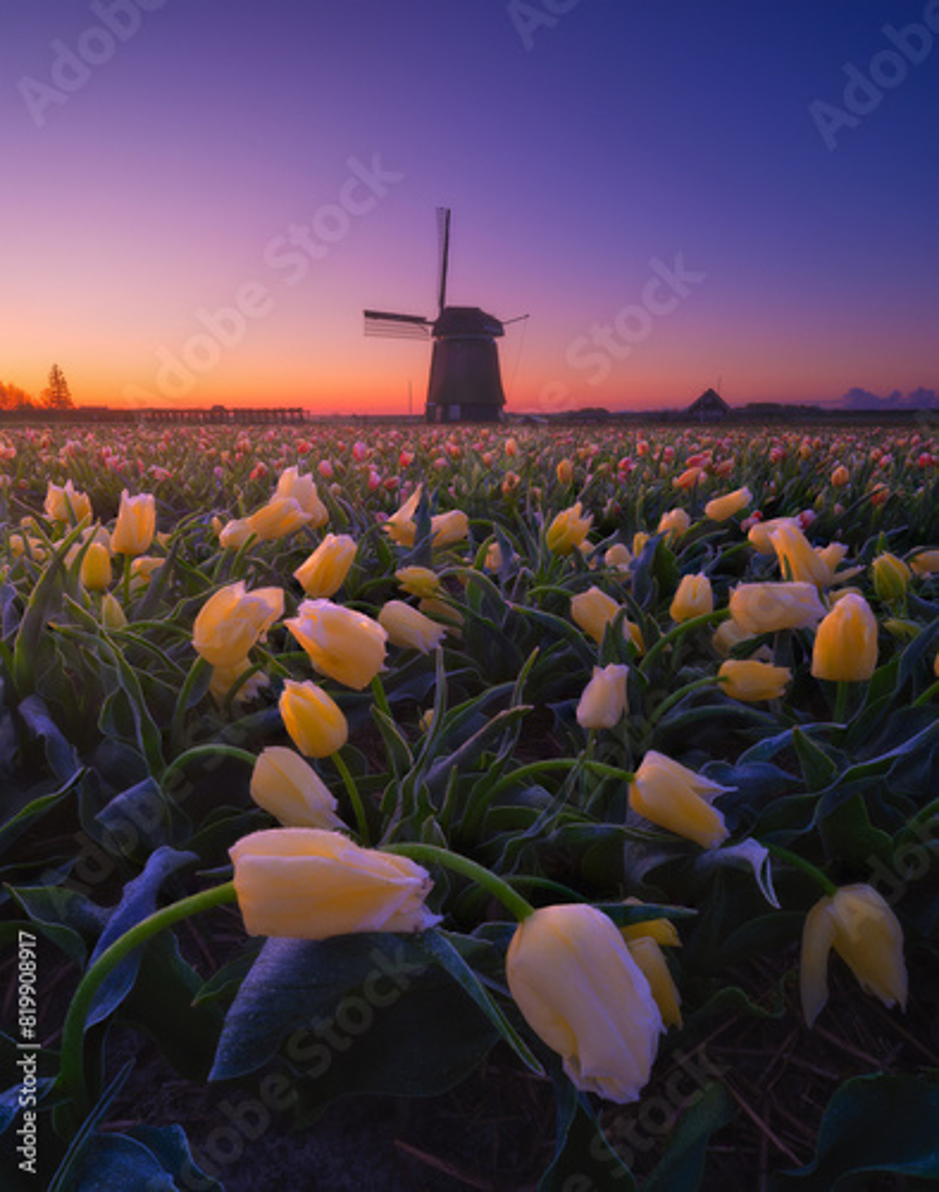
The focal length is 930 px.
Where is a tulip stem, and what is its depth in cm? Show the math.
Position in the image: (96, 981)
Edges: (58, 1090), (225, 883)
Span in the image = √((225 − 58)² + (1090 − 883)²) = 266 px
Actual span ≈ 8.3 cm
Distance from the camera = focal length × actual span / span in the image = 930 × 8.3 / 266 = 29.0 cm
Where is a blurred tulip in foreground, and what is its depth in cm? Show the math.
Position in the image: (585, 1000)
Edges: (539, 909), (637, 1097)
Span in the image = √((637 − 539)² + (1097 − 909)²) = 212 px
Actual span ≈ 6.4 cm
Distance from the camera = focal length × actual span / span in the image = 930 × 6.4 / 212 = 28.1 cm
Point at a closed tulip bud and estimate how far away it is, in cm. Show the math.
Position in the image: (325, 885)
Edges: (234, 873), (439, 919)
Span in the image = √((439 − 234)² + (919 − 873)²) = 210 px
Actual span ≈ 6.1 cm
Distance from the camera = focal length × actual span / span in the image = 930 × 6.1 / 210 = 27.0 cm
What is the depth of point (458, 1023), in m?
0.358
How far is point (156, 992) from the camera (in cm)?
35.6
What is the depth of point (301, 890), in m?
0.269
